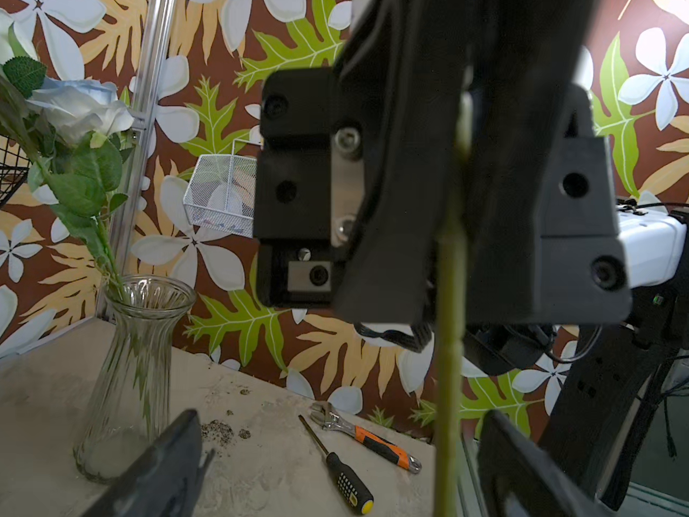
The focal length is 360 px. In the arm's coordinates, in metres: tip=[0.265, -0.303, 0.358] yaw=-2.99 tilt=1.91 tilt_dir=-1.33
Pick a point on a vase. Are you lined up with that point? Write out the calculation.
Vase: pixel (129, 417)
Spot straight below the gripper: below the image
Error right in the image ≈ -0.189 m
Error up in the image ≈ 0.306 m
Image right, in the arm's axes = (cos(yaw), sin(yaw)) = (cos(-2.99), sin(-2.99)) = (-0.989, -0.151)
Image up, in the arm's axes = (-sin(yaw), cos(yaw)) = (0.151, -0.989)
Move = error right × image right + error up × image up = -0.189 × (-0.989, -0.151) + 0.306 × (0.151, -0.989) = (0.233, -0.274) m
Target = tip + move = (0.265, -0.303) + (0.233, -0.274) = (0.498, -0.577) m
Distance to move = √(0.233² + (-0.274)²) = 0.360 m
Lined up (within 0.02 m)? 0.360 ≥ 0.02, so no
